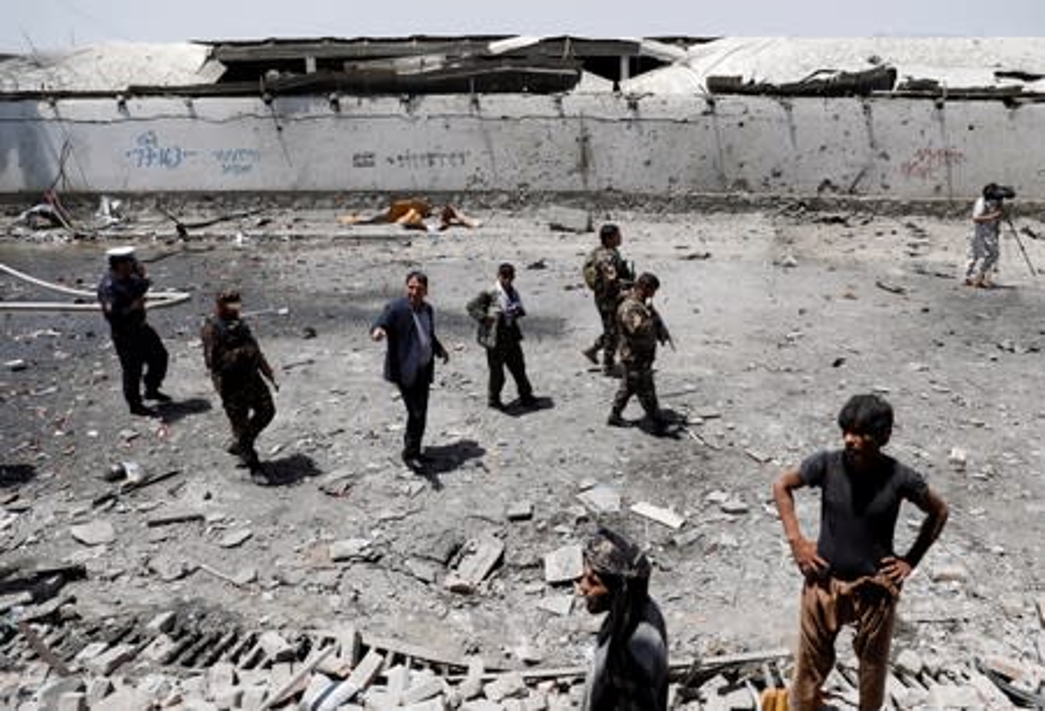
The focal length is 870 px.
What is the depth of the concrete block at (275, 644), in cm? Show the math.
Edges: (261, 645), (293, 645)
Actual span ≈ 19.2 cm
Span in pixels = 293 - 261 = 32 px
Distance from the camera = focal length · actual span / span in pixels = 870 · 19.2 / 32 = 522.0 cm
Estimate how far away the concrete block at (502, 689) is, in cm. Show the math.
Edges: (483, 692), (524, 682)
Actual span ≈ 23.6 cm
Span in pixels = √((524 - 483)² + (692 - 682)²) = 42 px
Distance from the camera = focal length · actual span / span in pixels = 870 · 23.6 / 42 = 488.9 cm
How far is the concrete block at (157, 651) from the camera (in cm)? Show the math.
Edges: (171, 637), (148, 662)
Actual span ≈ 20.5 cm
Span in pixels = √((171 - 148)² + (662 - 637)²) = 34 px
Distance from the camera = focal length · actual span / span in pixels = 870 · 20.5 / 34 = 524.6 cm
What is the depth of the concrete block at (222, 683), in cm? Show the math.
Edges: (222, 662), (222, 700)
Actual span ≈ 21.6 cm
Span in pixels = 700 - 662 = 38 px
Distance from the camera = focal length · actual span / span in pixels = 870 · 21.6 / 38 = 494.5 cm
